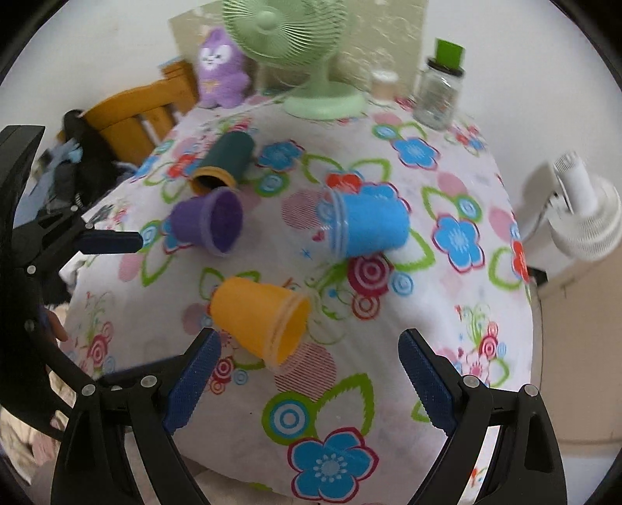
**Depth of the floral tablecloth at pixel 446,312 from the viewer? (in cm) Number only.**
22.6

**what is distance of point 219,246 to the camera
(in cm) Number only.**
25.6

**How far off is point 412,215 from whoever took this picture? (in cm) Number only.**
28.2

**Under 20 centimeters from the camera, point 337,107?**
no

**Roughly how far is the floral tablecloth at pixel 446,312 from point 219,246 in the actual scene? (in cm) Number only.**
26.2

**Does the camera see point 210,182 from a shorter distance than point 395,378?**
no

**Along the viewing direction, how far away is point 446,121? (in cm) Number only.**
33.8

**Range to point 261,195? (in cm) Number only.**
31.4

